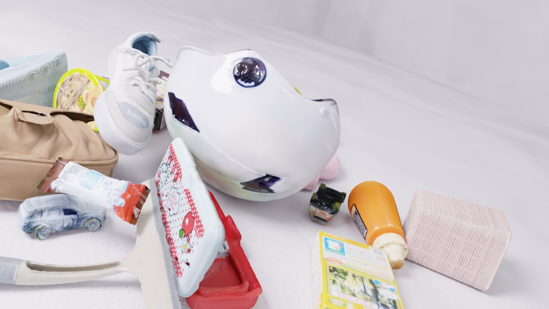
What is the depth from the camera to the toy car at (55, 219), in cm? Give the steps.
Edges: (18, 222), (105, 208)
Actual size across the view ~ 9.4 cm
Apparent size = sqrt((105 - 18)**2 + (222 - 208)**2) = 88 px
Focal length ~ 450 px
Distance from the camera = focal length * actual size / apparent size = 450 * 9.4 / 88 = 48.1 cm
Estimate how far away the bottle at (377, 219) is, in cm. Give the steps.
Edges: (357, 185), (402, 267)
Actual size across the view ~ 12.7 cm
Apparent size = sqrt((402 - 357)**2 + (267 - 185)**2) = 94 px
Distance from the camera = focal length * actual size / apparent size = 450 * 12.7 / 94 = 60.8 cm
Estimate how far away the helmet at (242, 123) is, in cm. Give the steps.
Edges: (165, 120), (340, 120)
Actual size across the view ~ 24.0 cm
Apparent size = 340 - 165 = 175 px
Distance from the camera = focal length * actual size / apparent size = 450 * 24.0 / 175 = 61.7 cm
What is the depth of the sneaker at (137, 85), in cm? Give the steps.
Edges: (150, 31), (115, 149)
Actual size across the view ~ 17.2 cm
Apparent size = sqrt((150 - 115)**2 + (149 - 31)**2) = 123 px
Distance from the camera = focal length * actual size / apparent size = 450 * 17.2 / 123 = 62.9 cm
